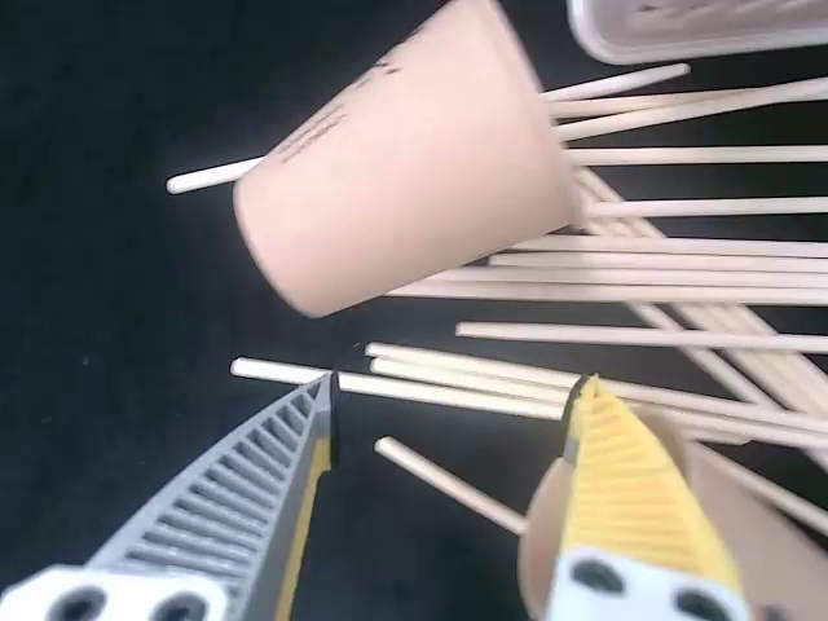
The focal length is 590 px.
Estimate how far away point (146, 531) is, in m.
0.083
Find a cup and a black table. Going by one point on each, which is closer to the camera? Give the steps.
Cup: pixel (401, 168), depth ≈ 15.8 cm
Black table: pixel (117, 324), depth ≈ 22.5 cm
Compare the depths: 15.8 < 22.5
Closer to the camera: cup
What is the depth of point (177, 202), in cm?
22.3
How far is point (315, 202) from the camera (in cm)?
16.7
